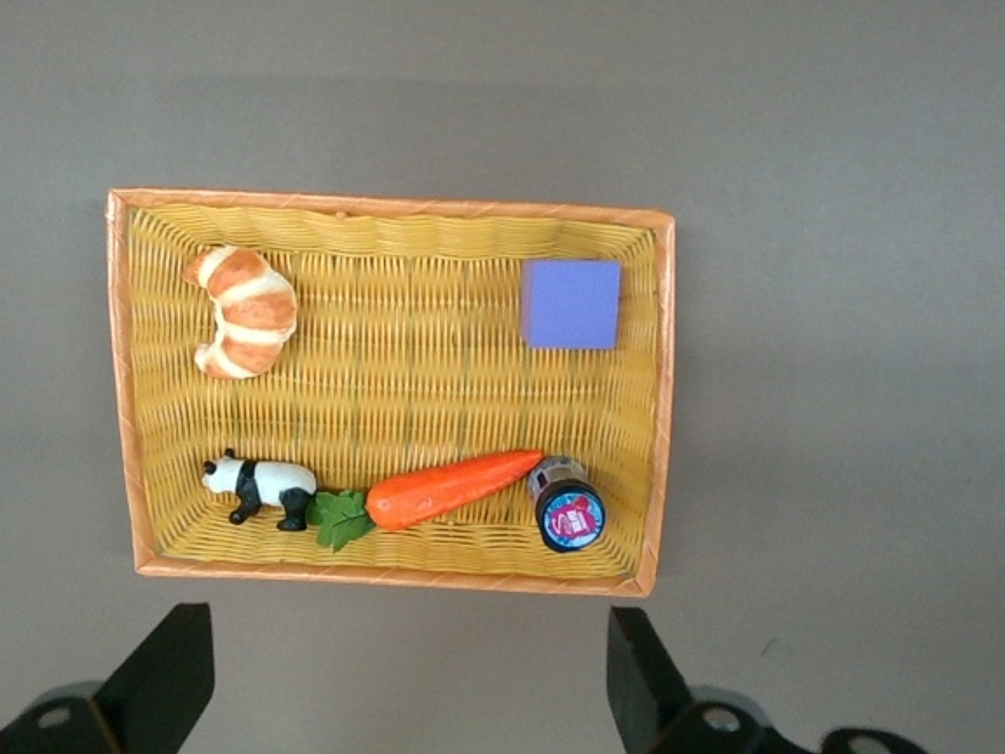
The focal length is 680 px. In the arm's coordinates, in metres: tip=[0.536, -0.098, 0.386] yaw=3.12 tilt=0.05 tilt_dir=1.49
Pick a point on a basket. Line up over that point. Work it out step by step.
Basket: pixel (405, 370)
Spot straight below the gripper: (441, 403)
Offset right in the image ~ -0.028 m
Offset up in the image ~ 0.027 m
Image right, in the arm's axes = (cos(yaw), sin(yaw)) = (cos(3.12), sin(3.12)) = (-1.000, 0.022)
Image up, in the arm's axes = (-sin(yaw), cos(yaw)) = (-0.022, -1.000)
Move = offset right * image right + offset up * image up = -0.028 * (-1.000, 0.022) + 0.027 * (-0.022, -1.000) = (0.027, -0.028) m
Target = tip + move = (0.536, -0.098) + (0.027, -0.028) = (0.563, -0.126) m
Length of the move = sqrt(0.027**2 + (-0.028)**2) = 0.039 m
Lined up to begin with (within 0.02 m)? 0.039 >= 0.02, so no
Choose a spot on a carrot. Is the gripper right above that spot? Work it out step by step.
Carrot: pixel (402, 501)
Spot straight below the gripper: (441, 403)
Offset right in the image ~ -0.031 m
Offset up in the image ~ -0.072 m
Image right, in the arm's axes = (cos(yaw), sin(yaw)) = (cos(3.12), sin(3.12)) = (-1.000, 0.022)
Image up, in the arm's axes = (-sin(yaw), cos(yaw)) = (-0.022, -1.000)
Move = offset right * image right + offset up * image up = -0.031 * (-1.000, 0.022) + (-0.072) * (-0.022, -1.000) = (0.033, 0.071) m
Target = tip + move = (0.536, -0.098) + (0.033, 0.071) = (0.569, -0.027) m
Length of the move = sqrt(0.033**2 + 0.071**2) = 0.078 m
Lined up (within 0.02 m)? 0.078 >= 0.02, so no
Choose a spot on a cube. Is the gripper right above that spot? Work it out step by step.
Cube: pixel (569, 297)
Spot straight below the gripper: (441, 403)
Offset right in the image ~ 0.092 m
Offset up in the image ~ 0.083 m
Image right, in the arm's axes = (cos(yaw), sin(yaw)) = (cos(3.12), sin(3.12)) = (-1.000, 0.022)
Image up, in the arm's axes = (-sin(yaw), cos(yaw)) = (-0.022, -1.000)
Move = offset right * image right + offset up * image up = 0.092 * (-1.000, 0.022) + 0.083 * (-0.022, -1.000) = (-0.094, -0.081) m
Target = tip + move = (0.536, -0.098) + (-0.094, -0.081) = (0.442, -0.179) m
Length of the move = sqrt((-0.094)**2 + (-0.081)**2) = 0.124 m
Lined up (within 0.02 m)? 0.124 >= 0.02, so no
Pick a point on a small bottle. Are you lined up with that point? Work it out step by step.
Small bottle: pixel (569, 505)
Spot straight below the gripper: (441, 403)
Offset right in the image ~ 0.089 m
Offset up in the image ~ -0.060 m
Image right, in the arm's axes = (cos(yaw), sin(yaw)) = (cos(3.12), sin(3.12)) = (-1.000, 0.022)
Image up, in the arm's axes = (-sin(yaw), cos(yaw)) = (-0.022, -1.000)
Move = offset right * image right + offset up * image up = 0.089 * (-1.000, 0.022) + (-0.060) * (-0.022, -1.000) = (-0.088, 0.062) m
Target = tip + move = (0.536, -0.098) + (-0.088, 0.062) = (0.448, -0.036) m
Length of the move = sqrt((-0.088)**2 + 0.062**2) = 0.108 m
Lined up (within 0.02 m)? 0.108 >= 0.02, so no
